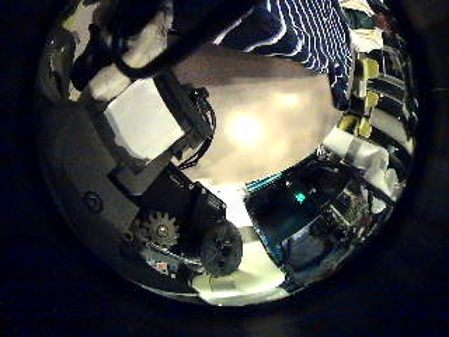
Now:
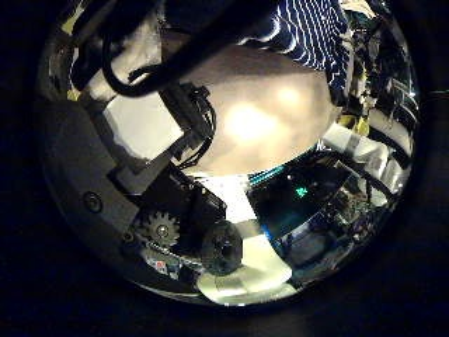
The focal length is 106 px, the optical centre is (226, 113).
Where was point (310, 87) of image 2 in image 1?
[312, 92]
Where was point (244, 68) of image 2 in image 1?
[245, 70]
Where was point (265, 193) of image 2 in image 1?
[264, 199]
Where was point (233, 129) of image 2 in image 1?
[232, 134]
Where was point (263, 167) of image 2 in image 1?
[262, 173]
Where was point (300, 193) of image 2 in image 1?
[299, 198]
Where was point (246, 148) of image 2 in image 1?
[245, 153]
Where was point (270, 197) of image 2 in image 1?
[268, 203]
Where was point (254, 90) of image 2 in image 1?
[255, 93]
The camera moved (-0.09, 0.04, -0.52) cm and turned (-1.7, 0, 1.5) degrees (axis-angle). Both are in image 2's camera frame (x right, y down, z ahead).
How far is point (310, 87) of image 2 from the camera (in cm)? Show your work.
Match in image 1: (312, 92)
Lens distortion: too large to triangulate
Depth ~ 16.9 cm
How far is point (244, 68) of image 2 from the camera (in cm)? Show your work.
Match in image 1: (245, 70)
Lens distortion: small
Without the rotation = (245, 70) rotated by (1.7, 0, -1.5) degrees = (244, 66)
Shift in y = 66 - 68 = -2 px, too small to triangulate
Depth ~ 12.8 cm
